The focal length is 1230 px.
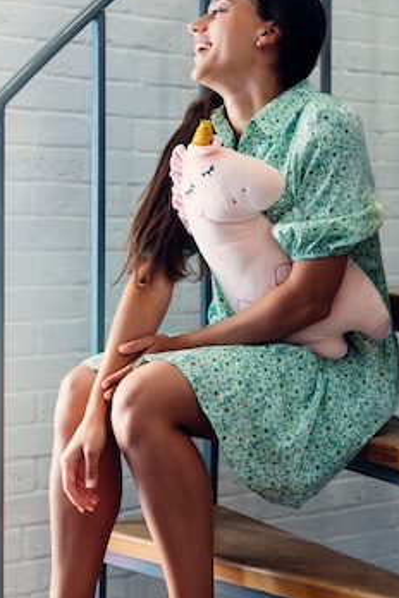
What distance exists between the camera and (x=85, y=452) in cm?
191

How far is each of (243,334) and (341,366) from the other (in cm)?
18

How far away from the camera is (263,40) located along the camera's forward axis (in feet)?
6.96

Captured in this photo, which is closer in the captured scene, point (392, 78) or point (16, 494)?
point (16, 494)

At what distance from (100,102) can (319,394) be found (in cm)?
73

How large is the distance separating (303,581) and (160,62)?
1.29 meters

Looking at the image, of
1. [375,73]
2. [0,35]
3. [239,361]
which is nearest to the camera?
[239,361]

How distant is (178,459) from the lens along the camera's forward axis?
6.18 ft

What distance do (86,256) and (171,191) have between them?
57 centimetres

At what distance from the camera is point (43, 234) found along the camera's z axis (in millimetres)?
2677

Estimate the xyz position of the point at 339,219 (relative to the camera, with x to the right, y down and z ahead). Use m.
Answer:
(0.22, -0.13, 1.98)

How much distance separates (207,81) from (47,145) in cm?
63

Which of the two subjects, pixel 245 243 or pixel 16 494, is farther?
pixel 16 494

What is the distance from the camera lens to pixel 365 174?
6.72ft

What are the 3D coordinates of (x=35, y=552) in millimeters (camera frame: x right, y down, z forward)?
(-356, 550, 2687)

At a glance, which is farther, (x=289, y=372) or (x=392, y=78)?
(x=392, y=78)

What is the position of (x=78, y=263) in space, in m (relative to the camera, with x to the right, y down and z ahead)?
(-0.27, -0.08, 2.72)

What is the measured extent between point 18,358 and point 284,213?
84cm

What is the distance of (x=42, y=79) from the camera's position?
2.66 m

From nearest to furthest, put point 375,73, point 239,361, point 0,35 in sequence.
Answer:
point 239,361 < point 0,35 < point 375,73

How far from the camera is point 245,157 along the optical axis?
203 cm

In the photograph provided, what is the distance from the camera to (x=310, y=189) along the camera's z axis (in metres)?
2.01

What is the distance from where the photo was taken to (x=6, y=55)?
2.58 meters
